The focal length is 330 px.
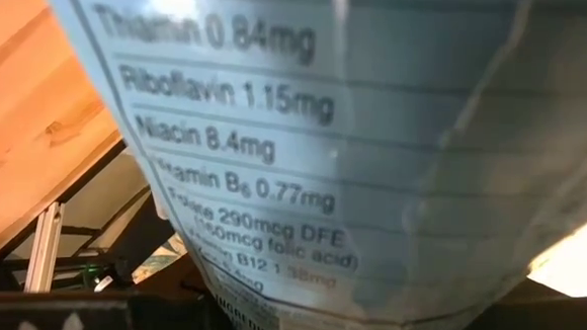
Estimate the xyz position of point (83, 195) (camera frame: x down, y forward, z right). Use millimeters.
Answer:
(43, 449, -291)

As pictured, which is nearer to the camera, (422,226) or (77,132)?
(422,226)

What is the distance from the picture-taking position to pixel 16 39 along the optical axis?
10.16 inches

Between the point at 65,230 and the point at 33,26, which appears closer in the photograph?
the point at 33,26

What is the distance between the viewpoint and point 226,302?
0.199ft

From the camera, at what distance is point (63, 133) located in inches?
13.90

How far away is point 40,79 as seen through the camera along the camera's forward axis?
0.294m

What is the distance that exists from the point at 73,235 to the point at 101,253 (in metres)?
0.102

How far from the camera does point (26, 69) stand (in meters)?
0.279

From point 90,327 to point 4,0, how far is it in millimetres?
306

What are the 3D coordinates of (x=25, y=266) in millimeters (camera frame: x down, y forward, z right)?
(137, 433, -361)

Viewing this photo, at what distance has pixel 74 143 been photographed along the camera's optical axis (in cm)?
37.4

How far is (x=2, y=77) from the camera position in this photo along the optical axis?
26.9 cm

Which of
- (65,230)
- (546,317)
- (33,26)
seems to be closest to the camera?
(546,317)

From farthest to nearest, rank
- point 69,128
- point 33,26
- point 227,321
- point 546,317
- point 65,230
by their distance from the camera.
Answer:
point 65,230 > point 69,128 > point 33,26 > point 227,321 > point 546,317

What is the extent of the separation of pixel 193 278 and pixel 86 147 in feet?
1.324

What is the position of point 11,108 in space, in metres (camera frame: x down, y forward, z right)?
(-0.051, 0.293, -0.256)

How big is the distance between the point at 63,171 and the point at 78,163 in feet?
0.061

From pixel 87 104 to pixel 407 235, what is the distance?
391mm

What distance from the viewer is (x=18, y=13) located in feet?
0.810

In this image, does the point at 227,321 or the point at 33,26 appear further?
the point at 33,26

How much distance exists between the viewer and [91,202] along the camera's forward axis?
473mm
